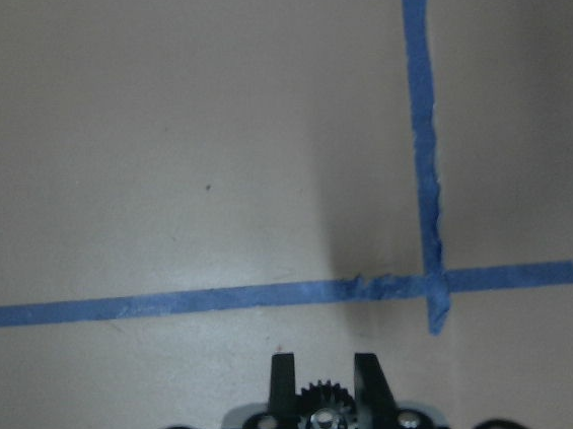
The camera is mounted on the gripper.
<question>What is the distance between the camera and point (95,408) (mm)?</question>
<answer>About 224 mm.</answer>
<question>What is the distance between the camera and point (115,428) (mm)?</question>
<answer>About 223 mm.</answer>
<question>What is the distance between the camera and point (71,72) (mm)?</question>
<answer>About 210 mm.</answer>
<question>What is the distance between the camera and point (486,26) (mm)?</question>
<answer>About 188 mm.</answer>
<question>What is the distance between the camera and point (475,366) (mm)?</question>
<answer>About 201 mm.</answer>
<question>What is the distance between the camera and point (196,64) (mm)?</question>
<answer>About 203 mm.</answer>
